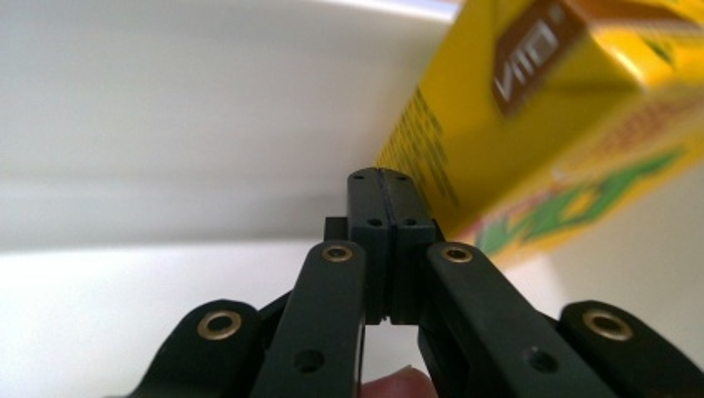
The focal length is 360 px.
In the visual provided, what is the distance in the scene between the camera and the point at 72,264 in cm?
11.9

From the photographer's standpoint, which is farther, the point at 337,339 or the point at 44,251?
the point at 44,251

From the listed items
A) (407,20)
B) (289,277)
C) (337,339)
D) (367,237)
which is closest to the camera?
(337,339)

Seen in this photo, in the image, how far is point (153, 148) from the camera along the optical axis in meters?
0.126

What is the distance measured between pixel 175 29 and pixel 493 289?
0.326 ft

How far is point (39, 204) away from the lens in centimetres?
12.4

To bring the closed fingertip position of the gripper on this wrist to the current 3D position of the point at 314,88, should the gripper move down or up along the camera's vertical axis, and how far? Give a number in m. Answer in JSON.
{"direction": "up", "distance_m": 0.038}

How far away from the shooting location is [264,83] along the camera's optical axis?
11.4 cm

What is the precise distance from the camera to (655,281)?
0.127m

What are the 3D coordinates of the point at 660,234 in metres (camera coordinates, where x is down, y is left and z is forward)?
(0.012, -0.108, 0.126)

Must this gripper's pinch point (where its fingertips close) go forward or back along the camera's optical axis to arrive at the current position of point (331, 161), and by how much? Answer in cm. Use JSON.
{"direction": "forward", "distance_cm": 3.7}

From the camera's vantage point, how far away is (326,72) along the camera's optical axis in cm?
11.5

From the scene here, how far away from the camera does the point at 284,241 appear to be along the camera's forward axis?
143 millimetres

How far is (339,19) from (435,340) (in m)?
0.088

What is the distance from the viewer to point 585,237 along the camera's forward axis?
149mm

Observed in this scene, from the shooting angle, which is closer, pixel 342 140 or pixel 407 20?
pixel 407 20

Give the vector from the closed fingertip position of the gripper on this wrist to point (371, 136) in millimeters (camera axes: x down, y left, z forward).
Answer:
(-26, 3, 29)

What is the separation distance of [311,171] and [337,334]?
0.101 meters

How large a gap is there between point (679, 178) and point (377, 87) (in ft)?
0.351

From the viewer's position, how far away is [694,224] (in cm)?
11.7

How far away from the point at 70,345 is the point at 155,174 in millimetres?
61

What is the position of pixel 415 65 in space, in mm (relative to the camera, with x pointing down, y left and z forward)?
(-44, -21, 119)

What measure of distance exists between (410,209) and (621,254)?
10.2cm

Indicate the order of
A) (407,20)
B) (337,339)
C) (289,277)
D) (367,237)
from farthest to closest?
(289,277)
(407,20)
(367,237)
(337,339)

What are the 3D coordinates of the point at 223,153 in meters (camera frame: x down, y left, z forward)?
(-0.017, 0.048, 0.134)

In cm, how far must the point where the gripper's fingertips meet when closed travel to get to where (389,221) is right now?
2.5

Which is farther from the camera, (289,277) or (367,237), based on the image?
(289,277)
